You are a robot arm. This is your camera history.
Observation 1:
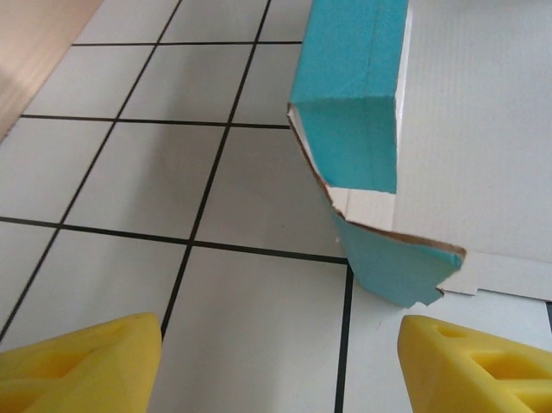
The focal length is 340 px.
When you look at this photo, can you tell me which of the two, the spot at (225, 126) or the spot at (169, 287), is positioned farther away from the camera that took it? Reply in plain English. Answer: Comparing how far the spot at (225, 126) and the spot at (169, 287) are from the camera, the farther is the spot at (225, 126).
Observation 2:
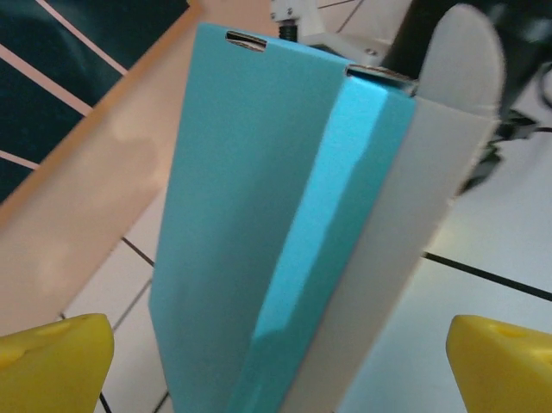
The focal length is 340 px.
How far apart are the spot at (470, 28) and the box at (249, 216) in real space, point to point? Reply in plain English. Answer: As the crow flies, the spot at (470, 28) to the box at (249, 216) is 3.5 inches.
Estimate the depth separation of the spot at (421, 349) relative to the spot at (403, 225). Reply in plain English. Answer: The offset in depth of the spot at (421, 349) relative to the spot at (403, 225) is 2.7 inches.
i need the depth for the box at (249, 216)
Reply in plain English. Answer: The depth of the box at (249, 216) is 5.2 inches.
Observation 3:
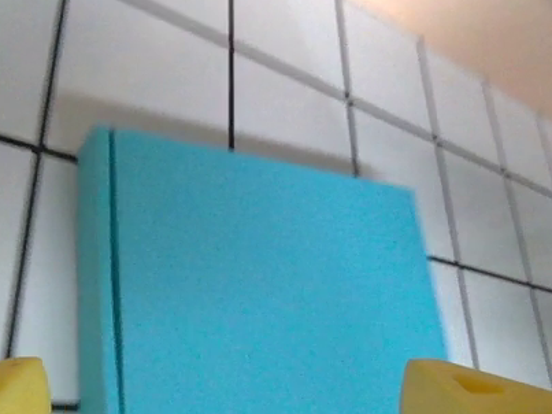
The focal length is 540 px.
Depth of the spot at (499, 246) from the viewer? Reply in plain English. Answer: The spot at (499, 246) is at a depth of 17.7 inches.
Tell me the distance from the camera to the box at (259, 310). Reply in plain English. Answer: The range from the camera to the box at (259, 310) is 9.2 inches.
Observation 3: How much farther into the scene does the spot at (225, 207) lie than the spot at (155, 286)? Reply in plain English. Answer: The additional distance from the camera to the spot at (225, 207), beyond the spot at (155, 286), is 1.4 inches.
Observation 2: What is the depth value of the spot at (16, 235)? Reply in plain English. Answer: Relative to the camera, the spot at (16, 235) sits at a depth of 12.6 inches.
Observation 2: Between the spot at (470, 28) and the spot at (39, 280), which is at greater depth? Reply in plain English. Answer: Seen from the camera, of the spot at (470, 28) and the spot at (39, 280) the further one is the spot at (39, 280).
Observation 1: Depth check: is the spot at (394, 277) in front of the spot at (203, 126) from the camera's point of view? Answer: yep
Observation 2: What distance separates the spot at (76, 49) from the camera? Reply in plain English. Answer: The spot at (76, 49) appears at a camera distance of 12.5 inches.
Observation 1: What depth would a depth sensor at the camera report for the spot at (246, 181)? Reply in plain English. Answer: Seen from the camera, the spot at (246, 181) lies at a depth of 9.2 inches.
